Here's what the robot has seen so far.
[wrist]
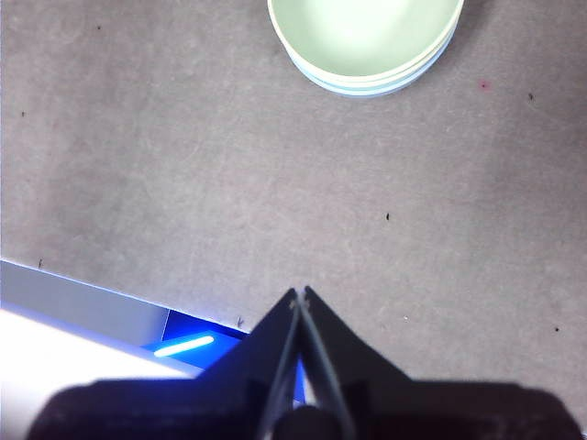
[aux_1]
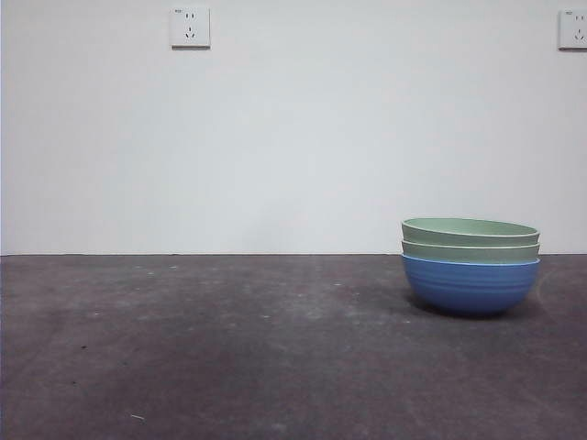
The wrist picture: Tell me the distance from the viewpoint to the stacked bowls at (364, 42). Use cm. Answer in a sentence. It's roughly 35.9 cm from the lens.
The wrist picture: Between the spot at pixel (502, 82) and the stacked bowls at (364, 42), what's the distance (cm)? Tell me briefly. Around 11.9 cm.
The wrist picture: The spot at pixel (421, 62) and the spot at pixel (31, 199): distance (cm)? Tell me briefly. Straight line: 39.6 cm.
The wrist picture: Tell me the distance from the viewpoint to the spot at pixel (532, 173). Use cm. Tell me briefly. 33.3 cm, roughly.
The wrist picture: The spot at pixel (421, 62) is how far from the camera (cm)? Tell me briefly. Close to 28.8 cm.
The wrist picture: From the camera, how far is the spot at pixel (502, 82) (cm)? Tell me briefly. About 34.1 cm from the camera.
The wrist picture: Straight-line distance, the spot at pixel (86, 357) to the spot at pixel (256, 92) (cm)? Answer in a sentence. It comes to 29.1 cm.
